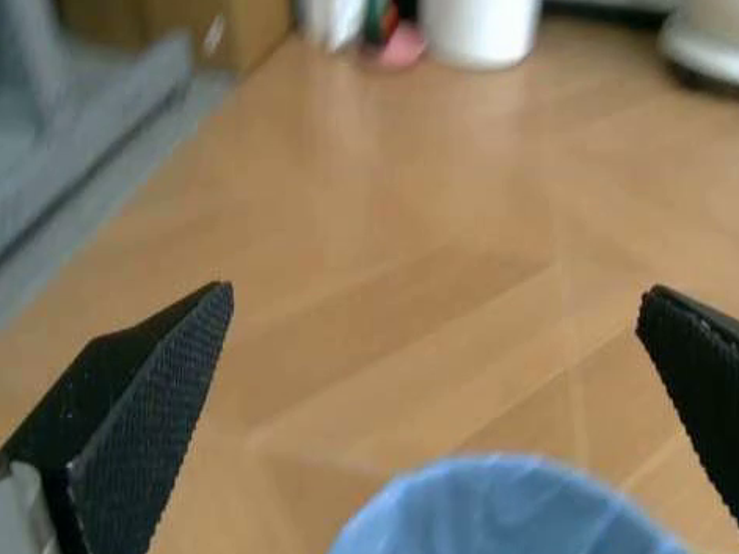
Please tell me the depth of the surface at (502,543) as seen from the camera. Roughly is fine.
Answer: 31 centimetres
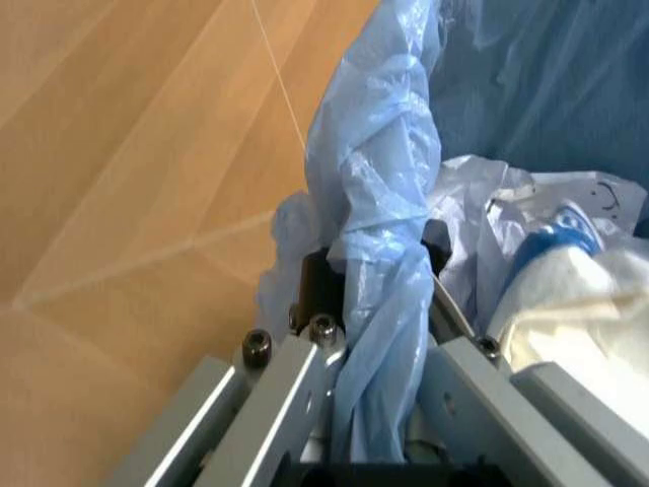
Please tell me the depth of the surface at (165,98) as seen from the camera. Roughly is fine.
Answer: 53 centimetres
